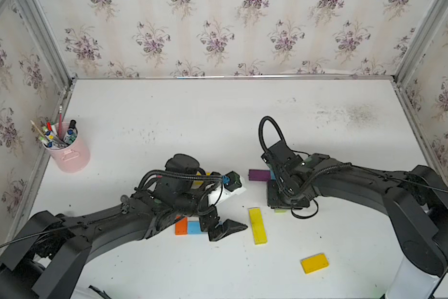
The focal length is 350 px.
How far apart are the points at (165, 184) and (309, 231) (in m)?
0.416
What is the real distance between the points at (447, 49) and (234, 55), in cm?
65.2
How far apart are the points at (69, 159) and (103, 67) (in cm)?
40.6
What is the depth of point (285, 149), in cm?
77.0
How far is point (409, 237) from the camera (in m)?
0.492
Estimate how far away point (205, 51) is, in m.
1.206
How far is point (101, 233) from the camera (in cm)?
50.6
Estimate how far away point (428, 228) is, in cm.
47.9
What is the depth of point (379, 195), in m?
0.523
